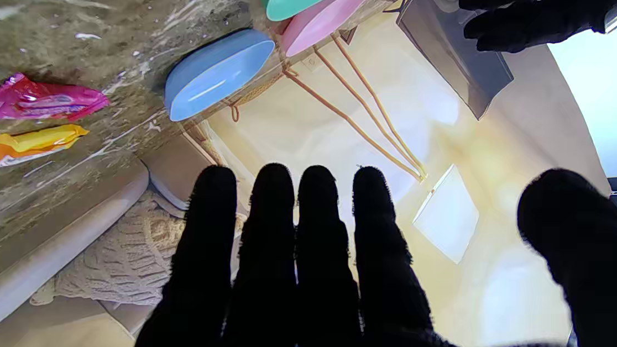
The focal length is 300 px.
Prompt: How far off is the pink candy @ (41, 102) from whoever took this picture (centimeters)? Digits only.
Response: 18.6

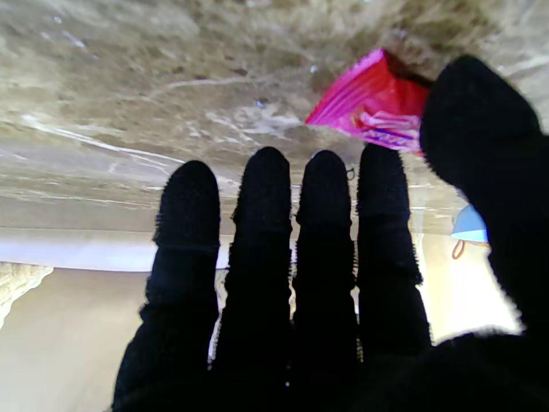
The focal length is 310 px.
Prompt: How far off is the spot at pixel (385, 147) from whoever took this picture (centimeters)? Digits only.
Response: 11.2

